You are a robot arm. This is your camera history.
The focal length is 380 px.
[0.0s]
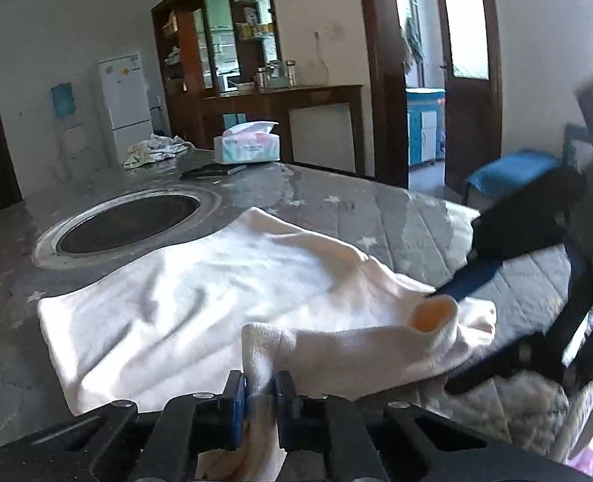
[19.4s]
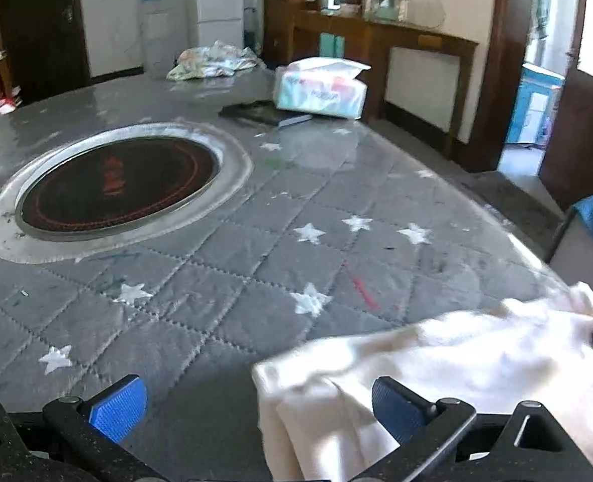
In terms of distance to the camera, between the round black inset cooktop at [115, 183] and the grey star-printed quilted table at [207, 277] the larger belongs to the round black inset cooktop.
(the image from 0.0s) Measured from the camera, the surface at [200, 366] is 22.8 centimetres away.
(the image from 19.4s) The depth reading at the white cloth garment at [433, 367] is 16.8 centimetres.
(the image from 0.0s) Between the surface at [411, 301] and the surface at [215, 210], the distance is 35.0 centimetres.
